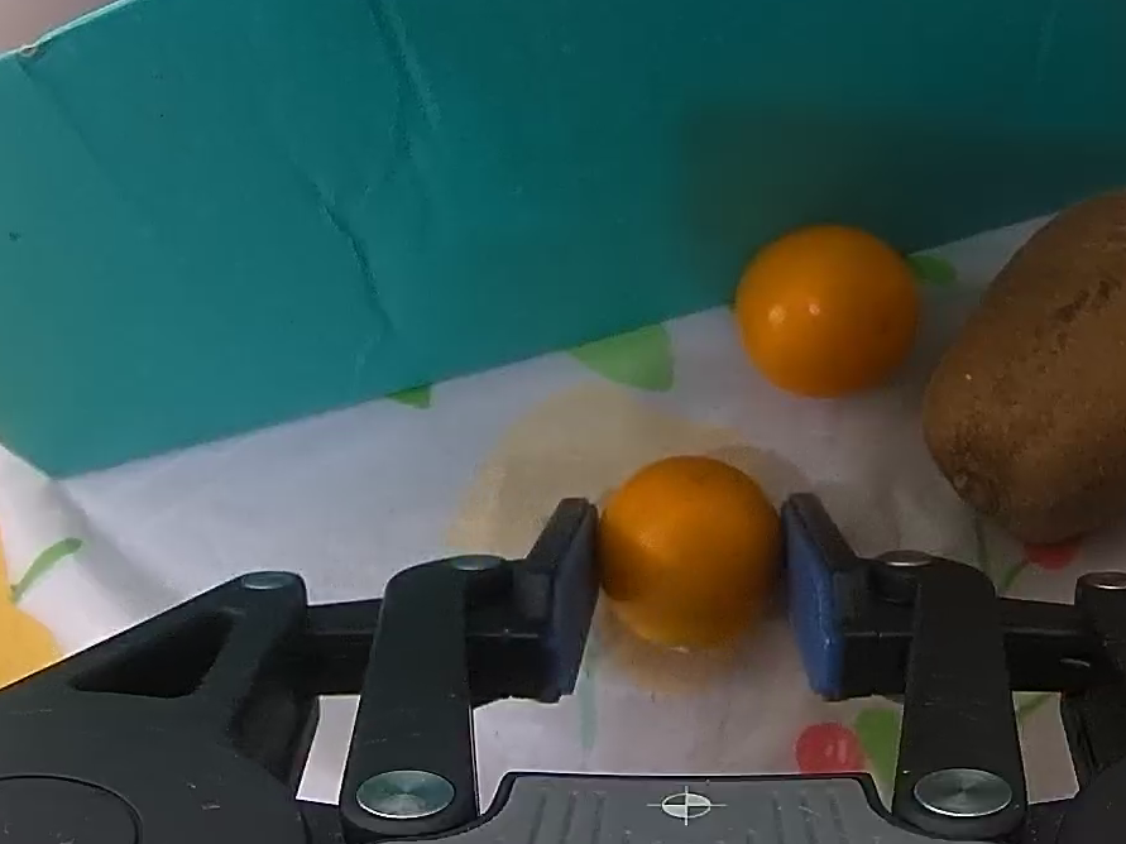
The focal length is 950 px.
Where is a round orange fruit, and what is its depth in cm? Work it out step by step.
Position in the image: (827, 310)
Opposite edges: (733, 312), (920, 312)
Span in pixels = 920 − 733 = 187 px
True span ≈ 3.5 cm
Depth = focal length × true span ÷ span in pixels = 950 × 3.5 ÷ 187 = 17.8 cm
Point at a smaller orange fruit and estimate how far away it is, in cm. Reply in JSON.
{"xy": [690, 550], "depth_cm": 13.1}
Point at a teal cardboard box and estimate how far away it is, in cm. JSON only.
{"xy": [552, 115], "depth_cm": 14.0}
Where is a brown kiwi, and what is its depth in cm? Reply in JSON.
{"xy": [1089, 361], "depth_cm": 14.7}
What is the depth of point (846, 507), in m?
0.171
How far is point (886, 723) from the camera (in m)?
0.148
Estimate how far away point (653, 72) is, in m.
0.139
